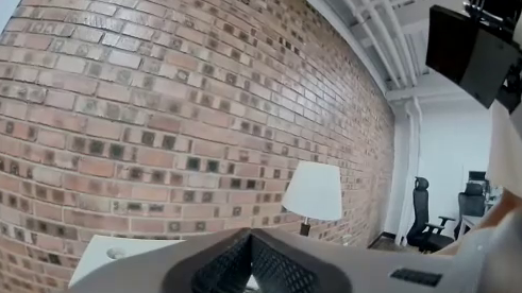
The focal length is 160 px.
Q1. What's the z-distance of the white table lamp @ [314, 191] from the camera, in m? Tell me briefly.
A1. Close to 0.468 m.

